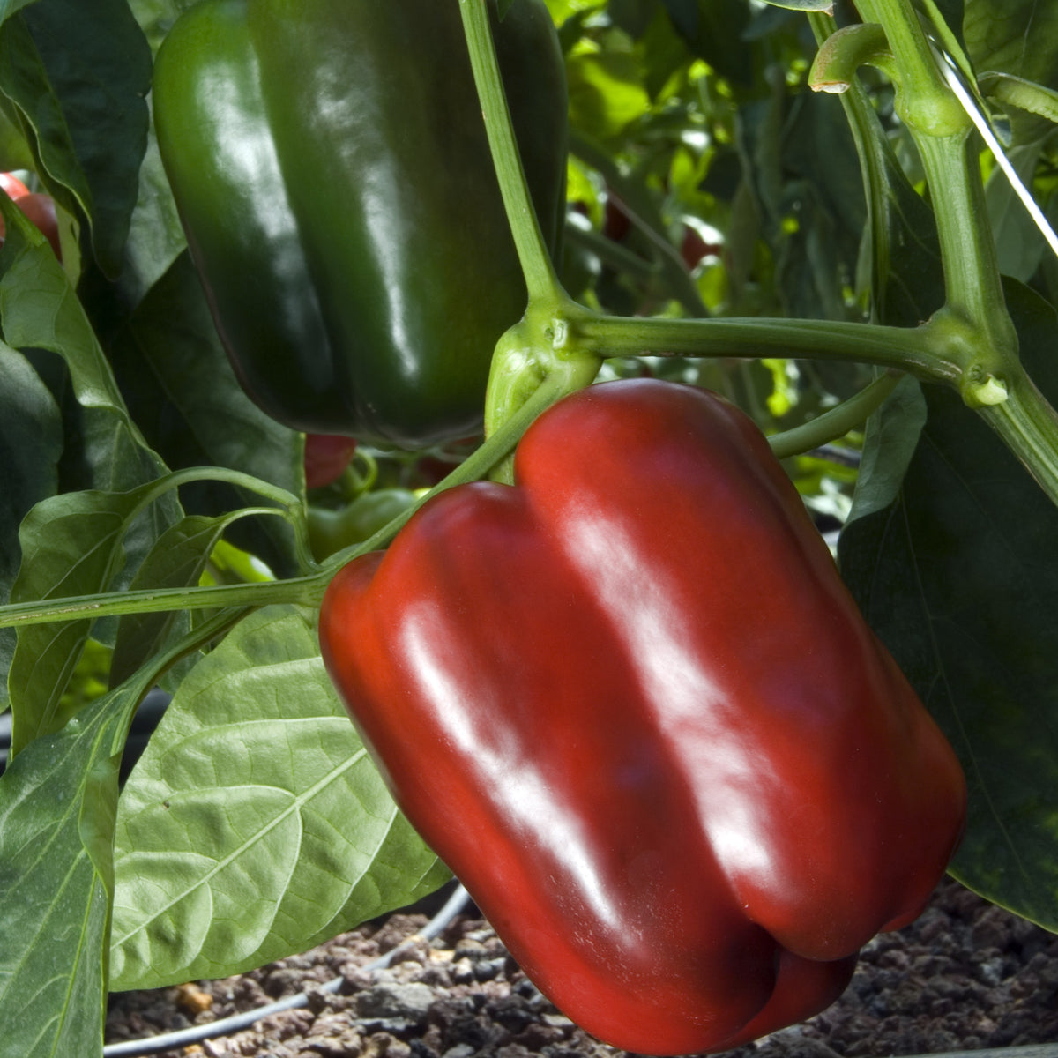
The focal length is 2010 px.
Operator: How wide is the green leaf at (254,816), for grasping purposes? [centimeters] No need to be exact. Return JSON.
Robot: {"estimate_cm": 7}
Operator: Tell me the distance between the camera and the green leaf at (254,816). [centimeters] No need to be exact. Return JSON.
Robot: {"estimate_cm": 38}
